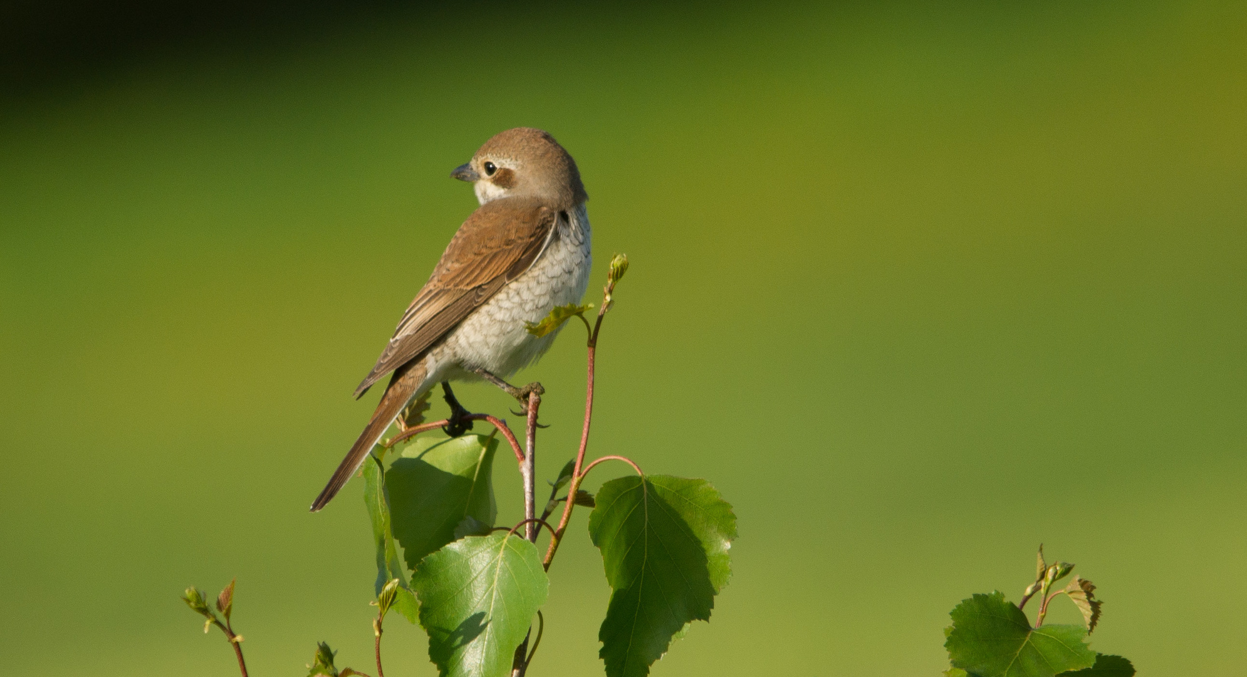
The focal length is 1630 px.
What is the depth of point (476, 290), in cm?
88.7
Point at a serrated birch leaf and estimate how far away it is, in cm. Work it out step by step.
Location: (385, 539)
Edge pixels: (368, 455), (408, 620)
Size in the image = √((408 - 368)² + (620 - 455)²) = 170 px
Real size ≈ 6.4 cm
Distance from the camera = focal length × real size / size in the image = 1630 × 6.4 / 170 = 61.4 cm
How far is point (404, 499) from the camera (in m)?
0.652
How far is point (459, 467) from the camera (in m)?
0.656
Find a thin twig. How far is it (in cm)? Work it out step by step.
Location: (584, 442)
Edge pixels: (549, 568), (604, 302)
Size in the image = √((604 - 549)² + (568 - 302)²) = 272 px
Real size ≈ 9.6 cm
Distance from the camera = focal length × real size / size in the image = 1630 × 9.6 / 272 = 57.5 cm
